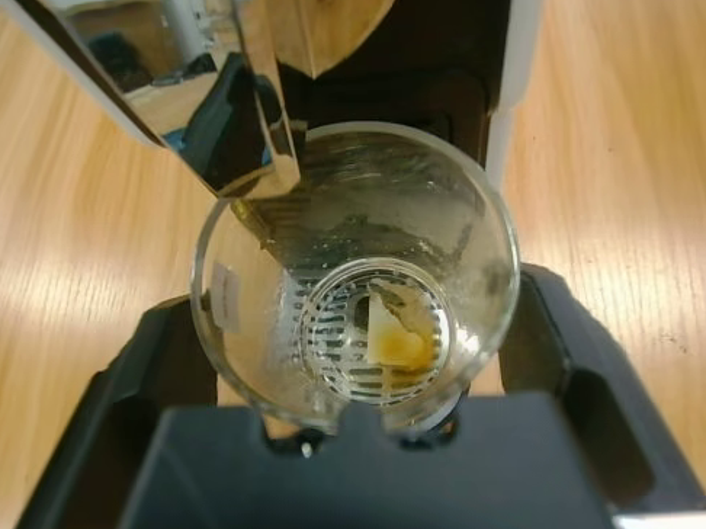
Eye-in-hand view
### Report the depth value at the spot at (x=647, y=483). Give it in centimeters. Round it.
6 cm

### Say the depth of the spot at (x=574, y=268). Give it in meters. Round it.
0.20 m

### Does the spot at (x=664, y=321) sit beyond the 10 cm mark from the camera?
yes

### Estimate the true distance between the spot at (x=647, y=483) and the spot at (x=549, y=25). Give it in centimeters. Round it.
27 cm

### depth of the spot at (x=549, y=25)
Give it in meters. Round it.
0.26 m

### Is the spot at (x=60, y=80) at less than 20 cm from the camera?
no

